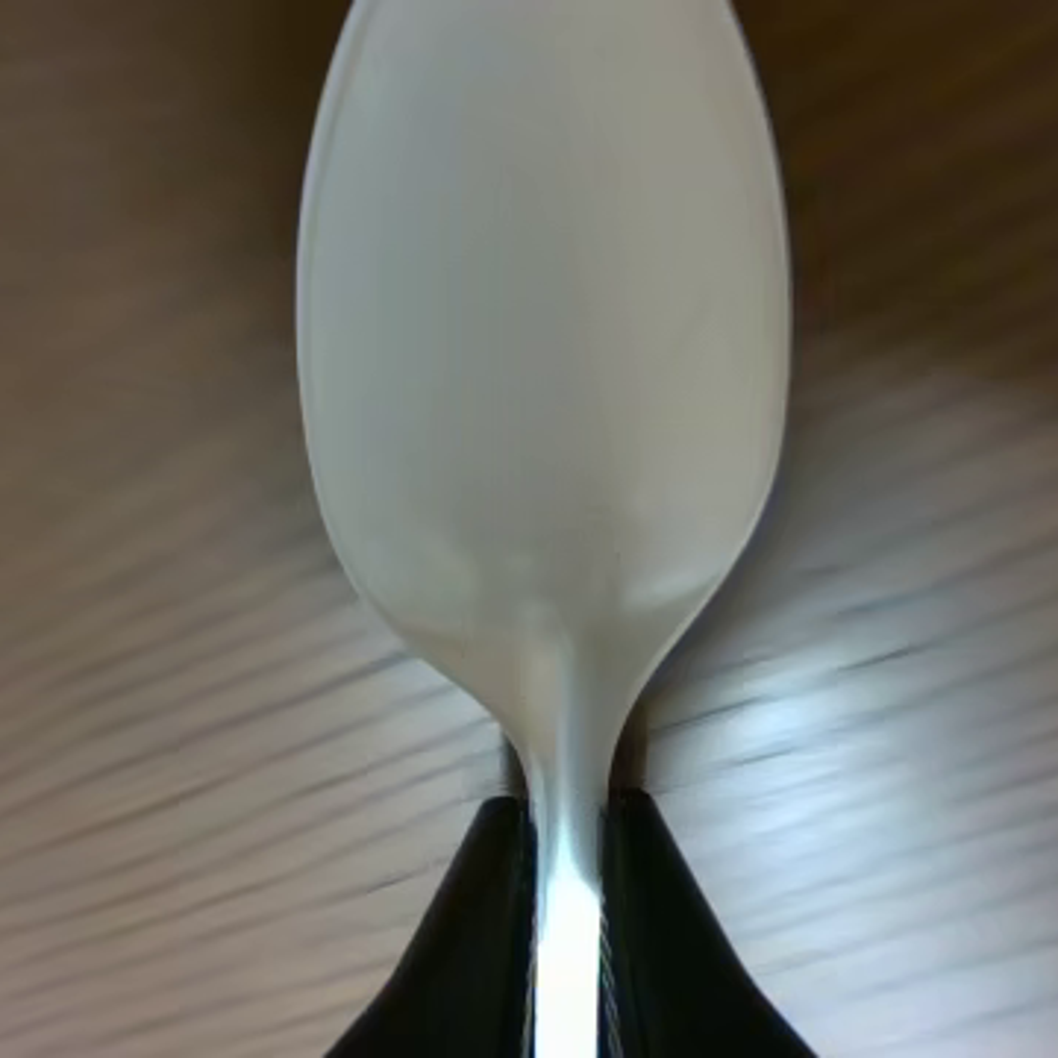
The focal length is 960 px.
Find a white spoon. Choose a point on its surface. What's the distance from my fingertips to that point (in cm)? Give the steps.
Where the fingertips would meet: pixel (544, 875), depth: about 9.5 cm
White spoon: pixel (545, 268), depth: about 7.1 cm
Forward = object depth - fingertip depth = 7.1 - 9.5 = -2.4 cm
Right of the fingertips: about 0.0 cm
Down from the fingertips: about -5.4 cm
Total distance = sqrt(forward^2 + right^2 + down^2) = sqrt((-2.4)^2 + 0.0^2 + (-5.4)^2) = 5.9 cm
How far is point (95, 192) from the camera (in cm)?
7.9
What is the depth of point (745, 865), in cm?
10.4
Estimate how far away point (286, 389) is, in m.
0.09
